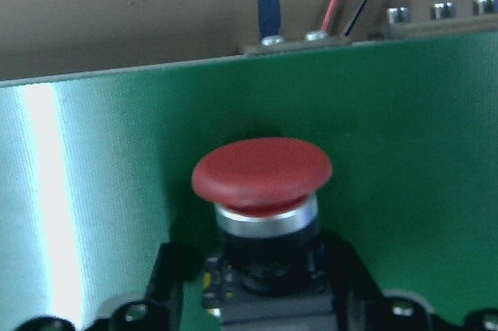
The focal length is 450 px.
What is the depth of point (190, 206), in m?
0.15
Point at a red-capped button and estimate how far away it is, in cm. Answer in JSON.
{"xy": [262, 177], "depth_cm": 12.2}
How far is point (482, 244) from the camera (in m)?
0.15
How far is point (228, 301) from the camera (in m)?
0.12
